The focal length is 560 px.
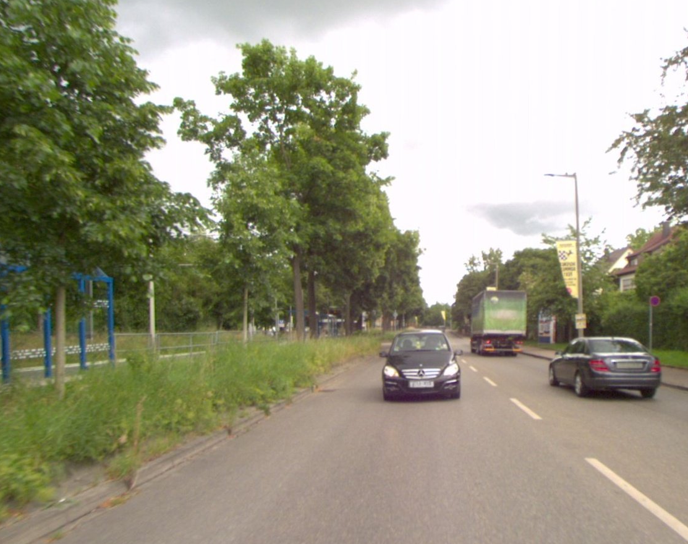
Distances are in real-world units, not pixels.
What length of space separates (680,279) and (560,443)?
25.0 metres

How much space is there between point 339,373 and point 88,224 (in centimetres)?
1366

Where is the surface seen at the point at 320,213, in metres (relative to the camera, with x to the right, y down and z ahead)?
(-0.92, -2.91, 30.27)

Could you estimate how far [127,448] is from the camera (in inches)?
260

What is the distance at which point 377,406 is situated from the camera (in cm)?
1244

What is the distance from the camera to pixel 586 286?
39.0m

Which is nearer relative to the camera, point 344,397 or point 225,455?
point 225,455

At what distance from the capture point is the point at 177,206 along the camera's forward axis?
8536mm

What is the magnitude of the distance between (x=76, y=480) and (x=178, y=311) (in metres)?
44.7

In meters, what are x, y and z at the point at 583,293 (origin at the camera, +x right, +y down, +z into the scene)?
(17.81, 1.51, 39.35)

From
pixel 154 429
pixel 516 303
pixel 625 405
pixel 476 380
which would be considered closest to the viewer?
pixel 154 429

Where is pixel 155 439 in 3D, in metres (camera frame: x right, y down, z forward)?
(-2.16, 2.00, 6.86)

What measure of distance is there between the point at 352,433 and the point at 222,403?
7.31 ft

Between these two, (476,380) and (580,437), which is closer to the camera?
(580,437)

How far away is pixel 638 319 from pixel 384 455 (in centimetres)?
2934

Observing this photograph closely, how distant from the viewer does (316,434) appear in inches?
367

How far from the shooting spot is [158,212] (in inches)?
329

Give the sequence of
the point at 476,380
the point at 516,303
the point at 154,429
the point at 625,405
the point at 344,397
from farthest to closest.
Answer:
1. the point at 516,303
2. the point at 476,380
3. the point at 344,397
4. the point at 625,405
5. the point at 154,429

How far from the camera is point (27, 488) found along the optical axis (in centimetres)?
468

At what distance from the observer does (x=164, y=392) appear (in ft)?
30.8

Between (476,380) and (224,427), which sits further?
(476,380)

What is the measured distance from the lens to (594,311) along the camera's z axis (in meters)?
40.7

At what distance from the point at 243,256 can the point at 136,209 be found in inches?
302
